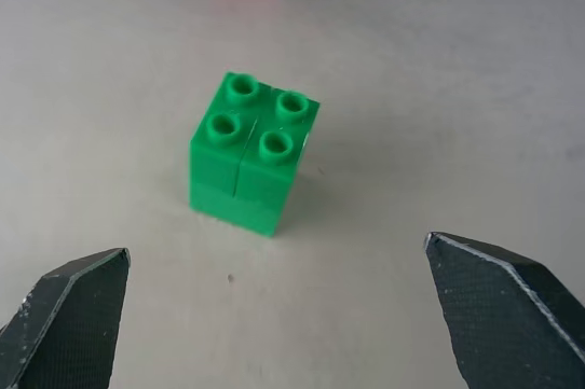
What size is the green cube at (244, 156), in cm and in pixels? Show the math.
Real size ≈ 4.5 cm
Endpoints: (222, 218), (269, 86)
Apparent size = √((269 − 222)² + (218 − 86)²) = 140 px
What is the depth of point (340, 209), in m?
0.152
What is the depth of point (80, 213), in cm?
14.2
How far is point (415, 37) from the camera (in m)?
0.196
